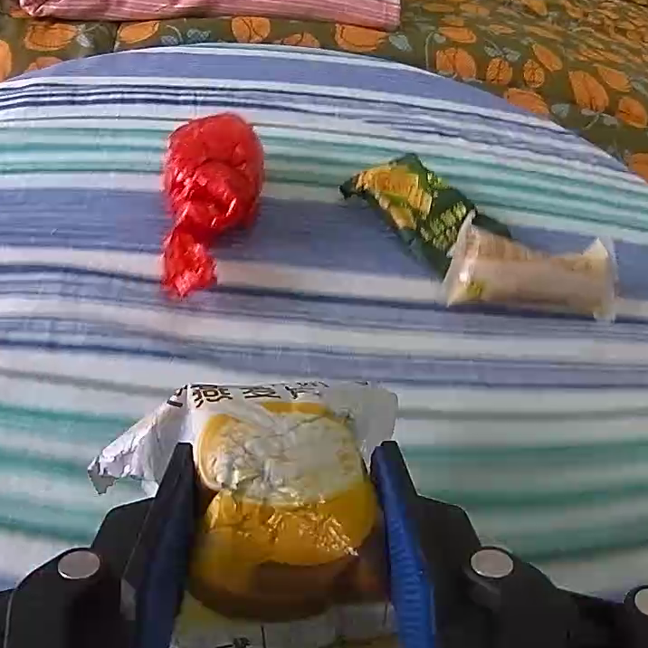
If the camera photo were rotated 360 degrees, which side of the pale bar would the green wrapper appear on: left or right?
left
For a vector drawn from the pale bar to the green wrapper in image coordinates, does its horizontal component point left or right?
left
